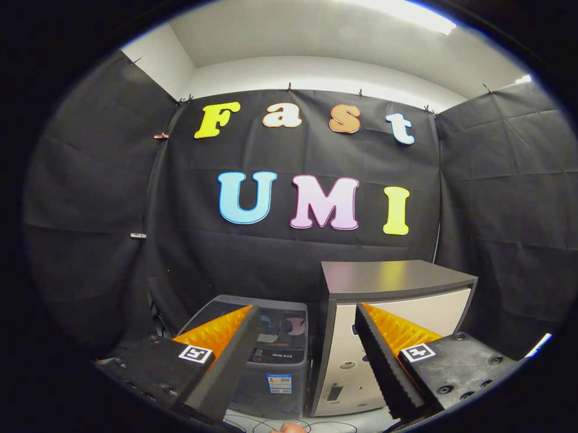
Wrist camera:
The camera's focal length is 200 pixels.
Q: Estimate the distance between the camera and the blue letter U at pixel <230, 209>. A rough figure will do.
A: Approximately 971 mm
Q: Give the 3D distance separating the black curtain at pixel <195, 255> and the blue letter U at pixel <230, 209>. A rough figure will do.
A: Approximately 365 mm
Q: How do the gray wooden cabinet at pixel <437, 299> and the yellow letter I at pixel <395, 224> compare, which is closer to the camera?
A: The gray wooden cabinet
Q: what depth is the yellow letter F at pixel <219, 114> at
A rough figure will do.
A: Approximately 982 mm
